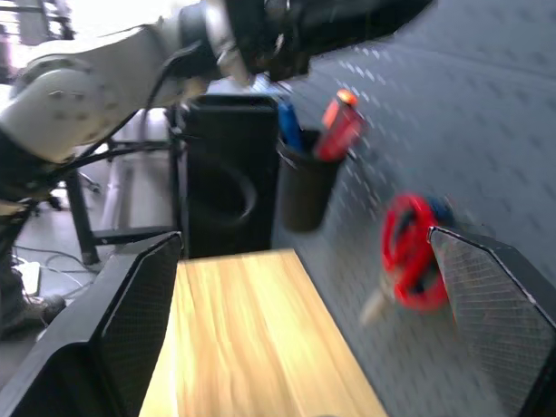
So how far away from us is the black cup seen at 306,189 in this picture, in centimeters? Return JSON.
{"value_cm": 40.2}

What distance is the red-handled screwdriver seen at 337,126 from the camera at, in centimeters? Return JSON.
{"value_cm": 36.9}

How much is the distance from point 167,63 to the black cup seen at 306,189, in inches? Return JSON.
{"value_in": 8.9}

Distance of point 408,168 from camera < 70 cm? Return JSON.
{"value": true}

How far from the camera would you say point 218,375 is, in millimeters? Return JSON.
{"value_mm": 434}

